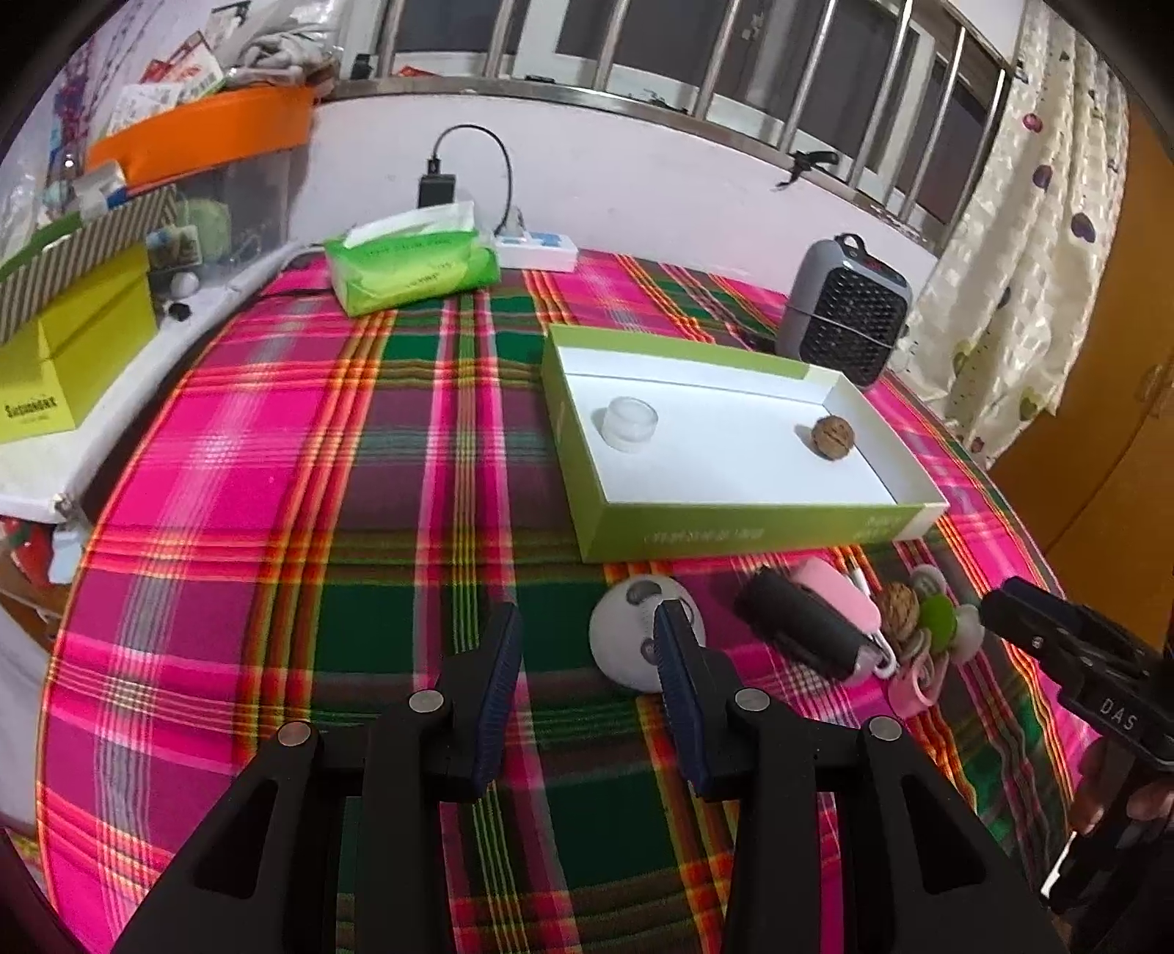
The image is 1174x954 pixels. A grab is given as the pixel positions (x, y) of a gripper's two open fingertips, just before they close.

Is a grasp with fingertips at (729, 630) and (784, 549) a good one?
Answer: No

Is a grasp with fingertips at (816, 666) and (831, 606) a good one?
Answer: No

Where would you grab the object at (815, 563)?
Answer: [[715, 592], [866, 688]]

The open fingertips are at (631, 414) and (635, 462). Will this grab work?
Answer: Yes

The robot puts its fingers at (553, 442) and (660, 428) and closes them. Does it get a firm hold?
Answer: No

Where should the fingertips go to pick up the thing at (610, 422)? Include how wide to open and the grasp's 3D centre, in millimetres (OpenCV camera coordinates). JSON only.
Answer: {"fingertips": [[603, 401], [666, 474]], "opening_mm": 64, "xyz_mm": [25, -35, 243]}

